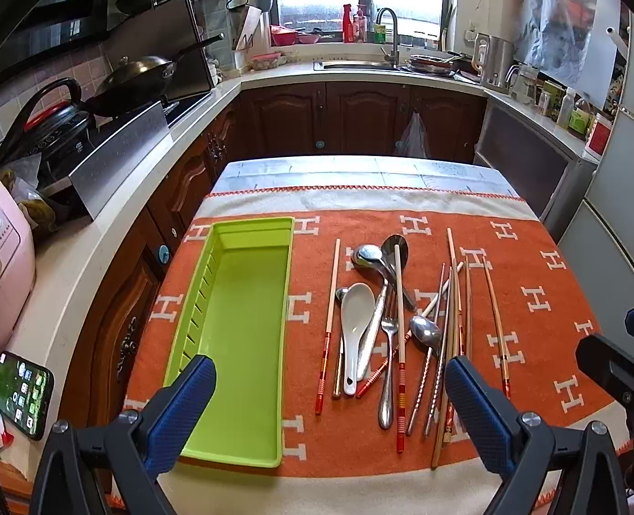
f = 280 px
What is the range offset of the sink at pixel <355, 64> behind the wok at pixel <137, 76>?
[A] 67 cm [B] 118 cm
A
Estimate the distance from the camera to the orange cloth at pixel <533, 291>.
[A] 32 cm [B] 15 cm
A
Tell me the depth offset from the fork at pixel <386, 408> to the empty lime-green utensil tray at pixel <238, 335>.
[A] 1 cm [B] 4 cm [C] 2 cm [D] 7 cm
D
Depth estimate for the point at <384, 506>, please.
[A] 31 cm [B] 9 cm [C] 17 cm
C
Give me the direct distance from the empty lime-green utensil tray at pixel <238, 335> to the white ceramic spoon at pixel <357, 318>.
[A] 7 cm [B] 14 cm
B
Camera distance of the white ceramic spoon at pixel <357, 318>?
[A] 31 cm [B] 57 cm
A
